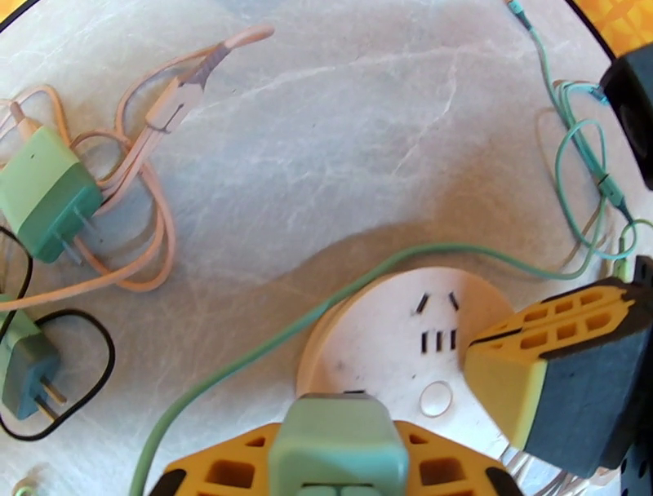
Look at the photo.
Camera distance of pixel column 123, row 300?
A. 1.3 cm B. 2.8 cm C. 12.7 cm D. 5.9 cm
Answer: C. 12.7 cm
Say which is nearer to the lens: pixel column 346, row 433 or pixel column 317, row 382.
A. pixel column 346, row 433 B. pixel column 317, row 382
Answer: A. pixel column 346, row 433
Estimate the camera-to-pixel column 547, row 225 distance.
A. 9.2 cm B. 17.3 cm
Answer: B. 17.3 cm
